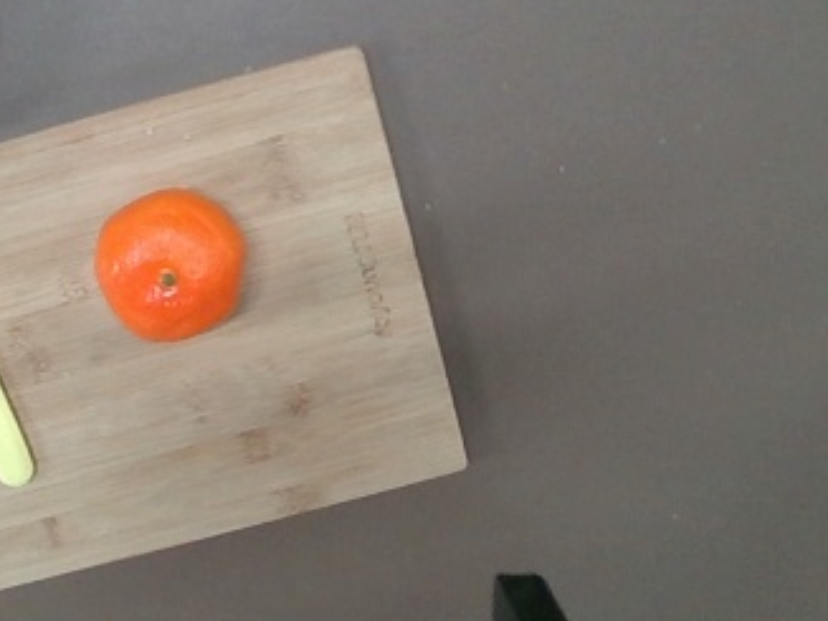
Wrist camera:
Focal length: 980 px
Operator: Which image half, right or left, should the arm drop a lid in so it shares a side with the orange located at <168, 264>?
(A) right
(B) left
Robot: (B) left
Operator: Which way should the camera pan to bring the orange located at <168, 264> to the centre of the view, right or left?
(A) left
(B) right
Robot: (A) left
